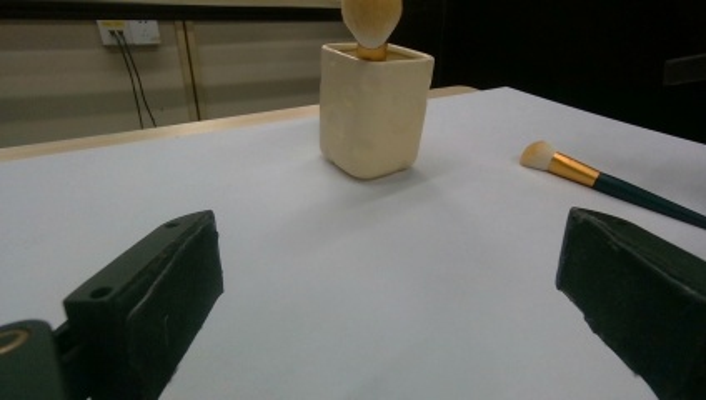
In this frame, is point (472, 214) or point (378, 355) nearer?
point (378, 355)

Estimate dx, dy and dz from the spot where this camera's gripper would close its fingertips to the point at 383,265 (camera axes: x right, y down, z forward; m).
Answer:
(0.011, 0.038, 0.129)

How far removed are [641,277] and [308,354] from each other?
0.505 ft

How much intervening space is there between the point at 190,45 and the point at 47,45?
41.4 centimetres

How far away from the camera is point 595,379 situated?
181 mm

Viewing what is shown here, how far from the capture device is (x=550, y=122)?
529 mm

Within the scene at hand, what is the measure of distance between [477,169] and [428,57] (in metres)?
0.13

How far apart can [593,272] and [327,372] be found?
136mm

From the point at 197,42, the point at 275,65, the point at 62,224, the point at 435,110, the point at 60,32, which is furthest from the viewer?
the point at 275,65

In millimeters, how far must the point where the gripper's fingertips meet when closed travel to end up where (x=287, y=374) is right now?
106

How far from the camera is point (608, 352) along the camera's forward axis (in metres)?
0.20

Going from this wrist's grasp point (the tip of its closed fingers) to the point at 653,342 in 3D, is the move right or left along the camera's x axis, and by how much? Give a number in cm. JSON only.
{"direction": "right", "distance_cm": 4.1}

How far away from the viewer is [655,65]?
0.91 metres

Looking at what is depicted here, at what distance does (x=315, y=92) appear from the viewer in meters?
1.74

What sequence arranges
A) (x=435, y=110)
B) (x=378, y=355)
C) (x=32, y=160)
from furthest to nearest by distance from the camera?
(x=435, y=110) → (x=32, y=160) → (x=378, y=355)

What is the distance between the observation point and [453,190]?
0.34 metres

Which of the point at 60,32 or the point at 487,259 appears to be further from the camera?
the point at 60,32

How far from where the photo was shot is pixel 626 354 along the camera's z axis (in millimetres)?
67

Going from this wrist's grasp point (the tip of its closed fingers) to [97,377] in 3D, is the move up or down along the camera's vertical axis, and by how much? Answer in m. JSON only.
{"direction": "down", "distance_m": 0.022}

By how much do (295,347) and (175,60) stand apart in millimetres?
1395

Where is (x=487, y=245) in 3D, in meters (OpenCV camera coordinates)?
(0.101, 0.035, 0.269)

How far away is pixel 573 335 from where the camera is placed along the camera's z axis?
203 millimetres

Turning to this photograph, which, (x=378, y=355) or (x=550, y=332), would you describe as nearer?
(x=378, y=355)

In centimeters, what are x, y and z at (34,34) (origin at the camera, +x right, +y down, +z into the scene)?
(-91.5, -47.6, 103.3)

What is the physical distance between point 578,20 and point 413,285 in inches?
46.71

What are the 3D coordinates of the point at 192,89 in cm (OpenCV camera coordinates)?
(-61.1, -42.3, 137.5)

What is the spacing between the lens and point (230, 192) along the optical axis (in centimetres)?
30.7
